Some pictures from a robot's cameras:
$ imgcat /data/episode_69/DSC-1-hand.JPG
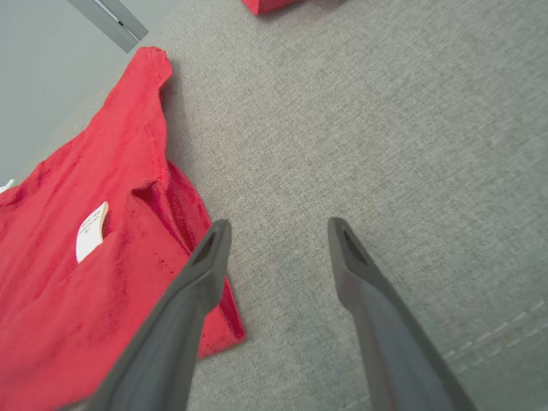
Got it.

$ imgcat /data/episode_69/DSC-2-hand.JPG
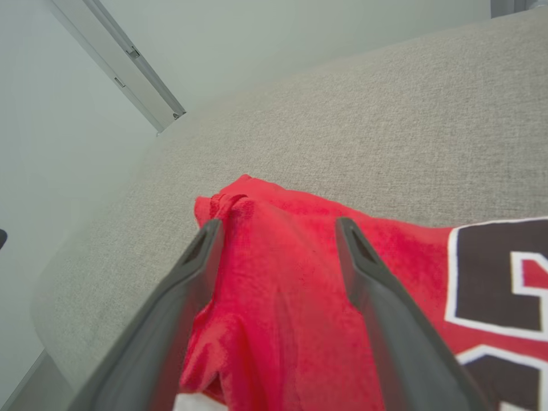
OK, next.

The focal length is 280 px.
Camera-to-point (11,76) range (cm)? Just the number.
72.6
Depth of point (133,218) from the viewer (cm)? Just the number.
36.0
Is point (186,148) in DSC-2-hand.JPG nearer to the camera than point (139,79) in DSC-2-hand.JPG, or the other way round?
point (186,148) in DSC-2-hand.JPG
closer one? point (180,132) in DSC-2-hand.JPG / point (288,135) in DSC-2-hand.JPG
point (288,135) in DSC-2-hand.JPG
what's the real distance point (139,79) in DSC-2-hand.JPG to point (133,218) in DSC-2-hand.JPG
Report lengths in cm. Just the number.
84.5
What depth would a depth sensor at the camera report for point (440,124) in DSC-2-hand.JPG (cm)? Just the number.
19.9
